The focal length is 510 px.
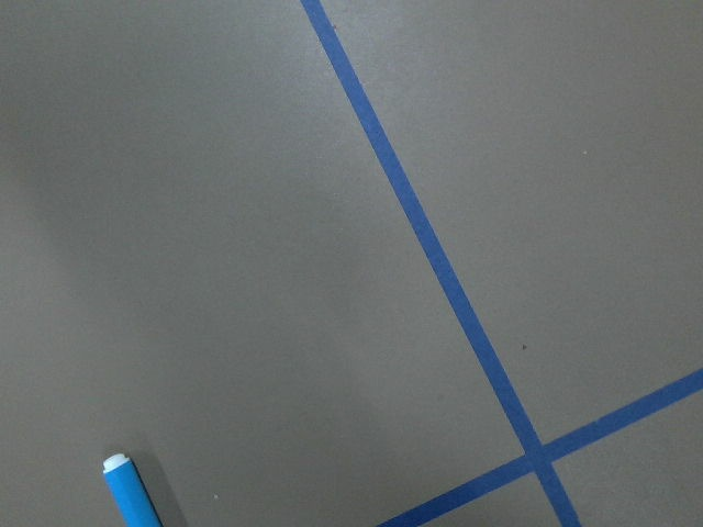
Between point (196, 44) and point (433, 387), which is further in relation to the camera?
point (196, 44)

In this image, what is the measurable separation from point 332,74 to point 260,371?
7.09 inches

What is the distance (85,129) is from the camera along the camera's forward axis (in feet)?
1.014

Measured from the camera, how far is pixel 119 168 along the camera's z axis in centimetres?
30.6

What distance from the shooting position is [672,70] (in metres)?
0.288

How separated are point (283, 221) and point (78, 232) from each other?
125mm

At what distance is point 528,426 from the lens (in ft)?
0.920

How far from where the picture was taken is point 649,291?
0.922 feet

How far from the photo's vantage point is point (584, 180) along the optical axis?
11.31 inches

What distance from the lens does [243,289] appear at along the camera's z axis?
296 millimetres

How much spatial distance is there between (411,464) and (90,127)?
0.276 m

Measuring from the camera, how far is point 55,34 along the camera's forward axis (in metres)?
0.314

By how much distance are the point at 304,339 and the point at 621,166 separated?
0.205m

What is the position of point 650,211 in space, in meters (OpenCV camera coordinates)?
(0.168, -0.028, 0.284)

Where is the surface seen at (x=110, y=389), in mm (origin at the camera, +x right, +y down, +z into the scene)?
(-142, 75, 297)

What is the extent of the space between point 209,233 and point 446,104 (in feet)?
0.519

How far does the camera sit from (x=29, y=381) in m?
0.301

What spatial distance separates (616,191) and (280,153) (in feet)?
0.636

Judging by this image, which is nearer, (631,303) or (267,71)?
(631,303)

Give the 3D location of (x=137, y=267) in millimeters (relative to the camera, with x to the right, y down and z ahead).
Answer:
(-127, 3, 301)
